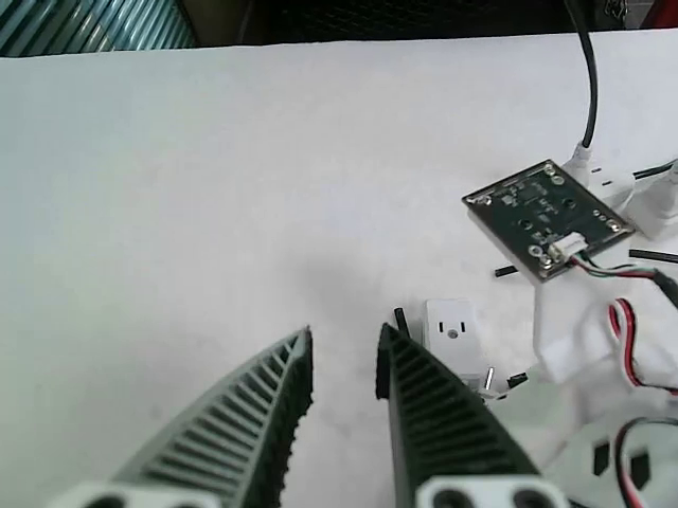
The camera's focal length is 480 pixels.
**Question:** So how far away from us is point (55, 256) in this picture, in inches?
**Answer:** The camera is 12.0 inches from point (55, 256).

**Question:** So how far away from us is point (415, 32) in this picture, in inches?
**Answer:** The camera is 23.6 inches from point (415, 32).

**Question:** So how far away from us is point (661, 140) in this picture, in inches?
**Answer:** The camera is 11.8 inches from point (661, 140).

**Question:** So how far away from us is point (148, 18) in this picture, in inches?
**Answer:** The camera is 26.1 inches from point (148, 18).

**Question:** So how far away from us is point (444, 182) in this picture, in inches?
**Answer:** The camera is 11.8 inches from point (444, 182).

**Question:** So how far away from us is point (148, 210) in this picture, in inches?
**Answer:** The camera is 12.4 inches from point (148, 210).

